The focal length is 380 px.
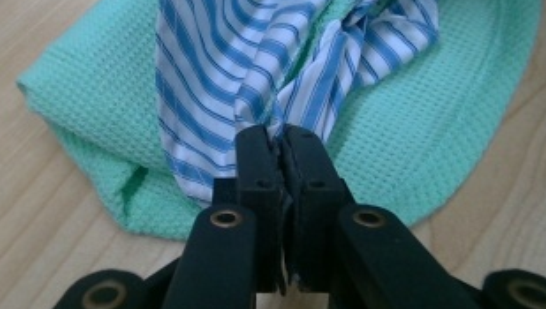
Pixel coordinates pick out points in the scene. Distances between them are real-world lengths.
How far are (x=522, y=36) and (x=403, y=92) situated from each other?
0.167 feet

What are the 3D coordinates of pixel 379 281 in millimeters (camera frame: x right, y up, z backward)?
(15, -18, -58)

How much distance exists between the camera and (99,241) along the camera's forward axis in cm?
12.3

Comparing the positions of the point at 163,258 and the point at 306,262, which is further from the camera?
the point at 163,258

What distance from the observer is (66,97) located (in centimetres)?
12.0

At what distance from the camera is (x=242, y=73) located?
13.3 centimetres

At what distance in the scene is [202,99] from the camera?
12.2cm

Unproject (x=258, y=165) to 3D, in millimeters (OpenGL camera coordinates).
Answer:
(-3, -2, -87)

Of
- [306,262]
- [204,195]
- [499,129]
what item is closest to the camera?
[306,262]

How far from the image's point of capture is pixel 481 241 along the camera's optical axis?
0.399 ft

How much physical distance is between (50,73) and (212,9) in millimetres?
59

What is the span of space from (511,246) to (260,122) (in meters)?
0.082

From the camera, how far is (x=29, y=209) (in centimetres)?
12.7

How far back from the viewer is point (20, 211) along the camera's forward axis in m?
0.127

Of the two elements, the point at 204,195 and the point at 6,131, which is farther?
the point at 6,131

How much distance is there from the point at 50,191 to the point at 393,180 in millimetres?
116

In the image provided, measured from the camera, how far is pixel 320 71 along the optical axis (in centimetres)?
11.4
